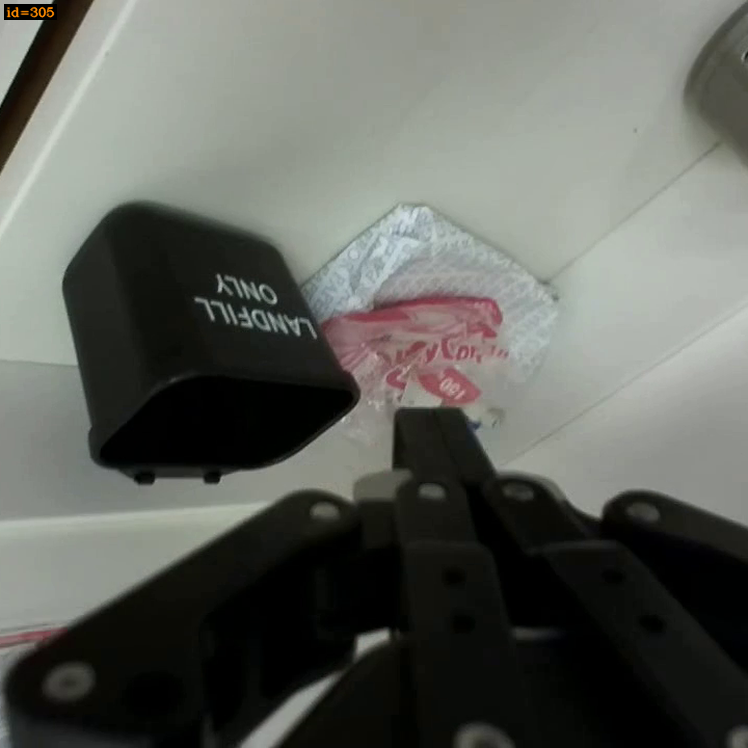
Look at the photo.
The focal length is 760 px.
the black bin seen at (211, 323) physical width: 17.7 cm
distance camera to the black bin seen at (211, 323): 49.4 cm
